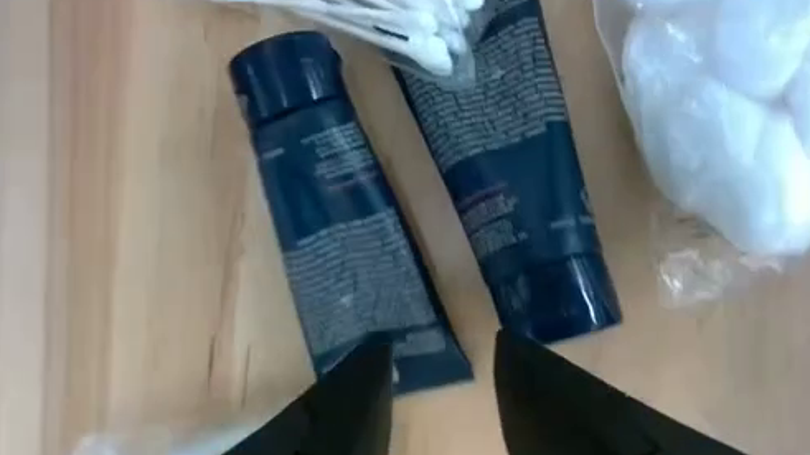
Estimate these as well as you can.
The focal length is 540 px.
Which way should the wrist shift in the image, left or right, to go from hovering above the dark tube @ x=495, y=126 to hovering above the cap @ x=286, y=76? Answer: left
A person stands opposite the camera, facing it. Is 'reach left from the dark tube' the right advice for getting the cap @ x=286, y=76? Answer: no
